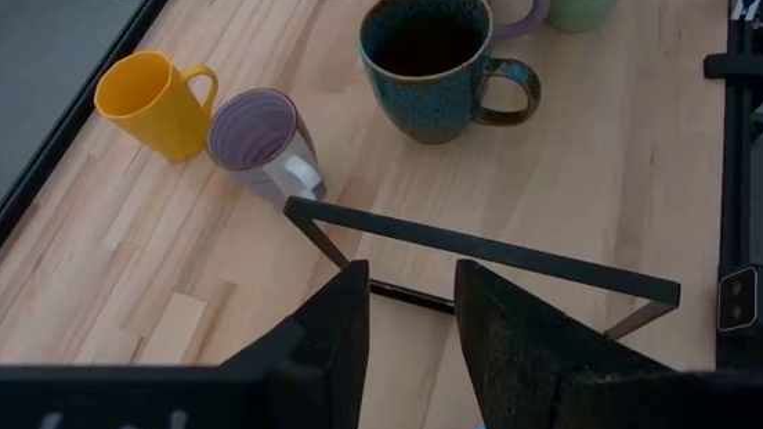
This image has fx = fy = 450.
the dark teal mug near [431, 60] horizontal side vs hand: right
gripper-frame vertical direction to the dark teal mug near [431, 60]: up
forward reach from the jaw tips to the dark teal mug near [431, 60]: 0.306 m
